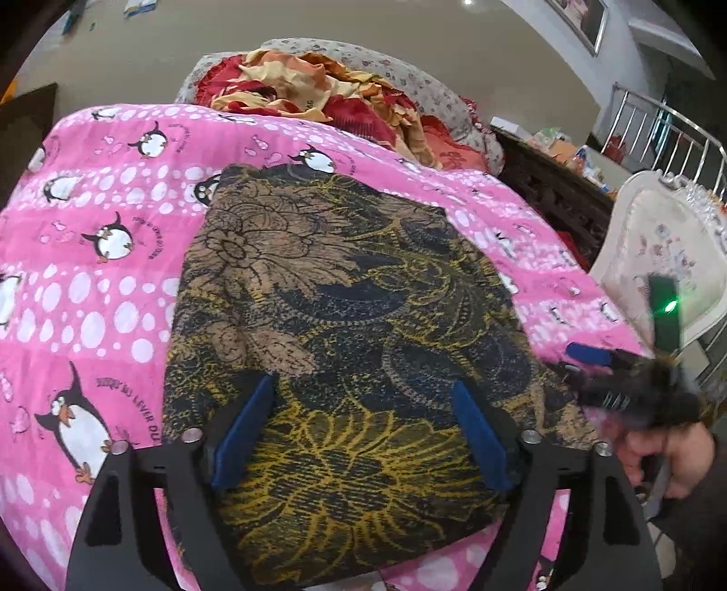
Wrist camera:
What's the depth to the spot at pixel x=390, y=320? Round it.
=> Roughly 6 in
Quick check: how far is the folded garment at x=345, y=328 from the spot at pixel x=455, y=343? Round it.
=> Roughly 2 in
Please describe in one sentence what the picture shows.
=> A dark cloth with a floral pattern lies on a bed covered by a pink penguin-print sheet, with gripper jaws in the foreground and a hand holding another device at the right.
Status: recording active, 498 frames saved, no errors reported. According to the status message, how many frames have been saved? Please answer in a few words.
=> 498 frames
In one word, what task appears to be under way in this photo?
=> Folding
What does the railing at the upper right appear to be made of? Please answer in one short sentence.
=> The railing appears to be made of metal.
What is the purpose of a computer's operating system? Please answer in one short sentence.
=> It manages the computer's hardware and allows programs to run.
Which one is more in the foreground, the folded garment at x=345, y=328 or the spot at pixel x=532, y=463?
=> The spot at pixel x=532, y=463
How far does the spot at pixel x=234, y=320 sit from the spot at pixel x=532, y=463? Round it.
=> Roughly 5 in
